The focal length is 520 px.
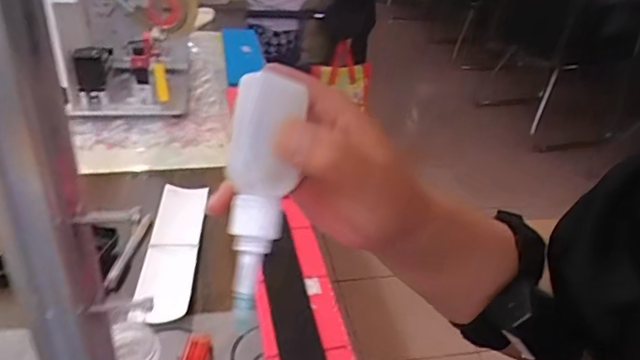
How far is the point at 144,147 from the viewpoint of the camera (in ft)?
2.64

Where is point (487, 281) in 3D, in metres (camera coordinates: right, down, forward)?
(0.114, 0.070, 0.359)

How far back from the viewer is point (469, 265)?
0.34 m

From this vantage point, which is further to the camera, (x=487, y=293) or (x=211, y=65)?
(x=211, y=65)

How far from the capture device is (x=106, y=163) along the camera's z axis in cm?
77.4

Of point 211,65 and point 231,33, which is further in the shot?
point 231,33

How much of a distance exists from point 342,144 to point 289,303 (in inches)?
11.83

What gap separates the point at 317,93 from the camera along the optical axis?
268mm

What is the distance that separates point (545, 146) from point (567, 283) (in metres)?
2.20

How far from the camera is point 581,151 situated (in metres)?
2.39

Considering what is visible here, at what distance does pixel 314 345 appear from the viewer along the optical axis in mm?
484

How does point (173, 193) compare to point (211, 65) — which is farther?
point (211, 65)

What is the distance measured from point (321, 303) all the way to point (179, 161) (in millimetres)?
354

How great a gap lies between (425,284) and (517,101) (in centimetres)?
244.2

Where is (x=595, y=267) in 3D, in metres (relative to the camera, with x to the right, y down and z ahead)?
(0.164, 0.052, 0.311)

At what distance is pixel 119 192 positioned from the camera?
702mm

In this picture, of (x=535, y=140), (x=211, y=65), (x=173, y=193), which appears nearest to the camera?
(x=173, y=193)

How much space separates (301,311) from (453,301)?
0.619 feet

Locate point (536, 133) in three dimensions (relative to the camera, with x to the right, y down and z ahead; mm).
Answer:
(968, -210, 2341)

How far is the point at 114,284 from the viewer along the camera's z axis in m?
0.56

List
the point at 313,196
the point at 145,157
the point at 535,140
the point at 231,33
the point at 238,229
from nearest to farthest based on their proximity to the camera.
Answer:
the point at 238,229
the point at 313,196
the point at 145,157
the point at 231,33
the point at 535,140

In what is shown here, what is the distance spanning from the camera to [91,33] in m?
0.98

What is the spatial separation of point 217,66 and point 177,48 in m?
0.10
